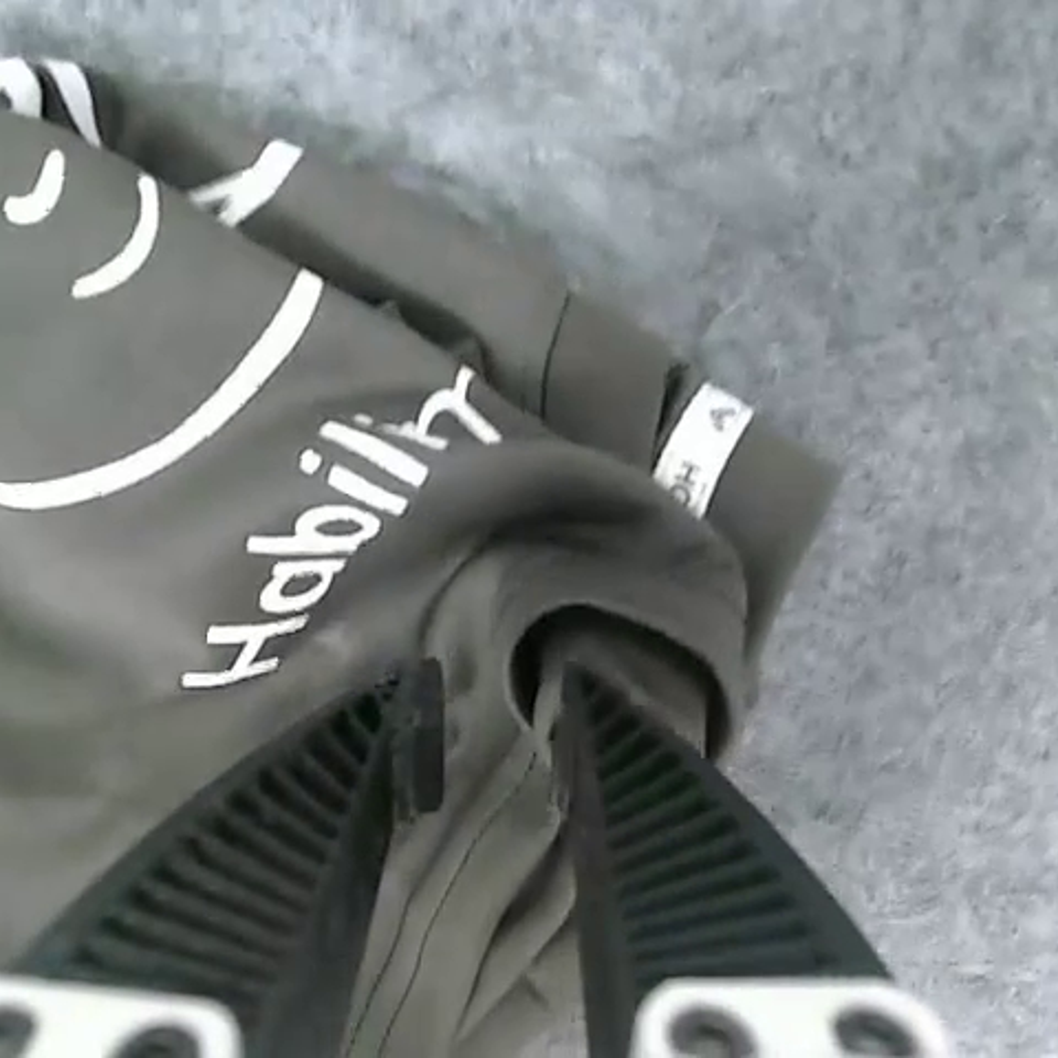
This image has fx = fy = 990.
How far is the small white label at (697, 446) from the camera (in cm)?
18.6
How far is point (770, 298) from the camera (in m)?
0.178
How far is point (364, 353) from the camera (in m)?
0.147
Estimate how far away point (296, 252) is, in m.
0.165
